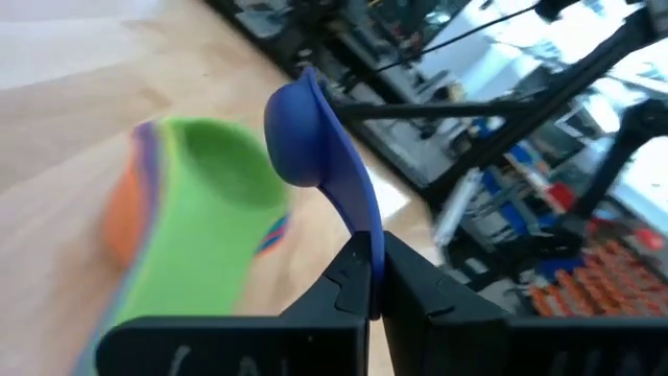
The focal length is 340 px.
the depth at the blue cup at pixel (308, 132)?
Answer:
4.7 in.
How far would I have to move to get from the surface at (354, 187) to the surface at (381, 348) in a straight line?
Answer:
7.6 in.
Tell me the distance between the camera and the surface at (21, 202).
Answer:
5.8 in.
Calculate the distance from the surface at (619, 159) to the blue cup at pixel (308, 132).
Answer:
28.6 in.
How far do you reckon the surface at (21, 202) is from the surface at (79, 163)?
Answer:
1.5 in.
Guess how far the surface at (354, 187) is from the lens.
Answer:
4.3 in.
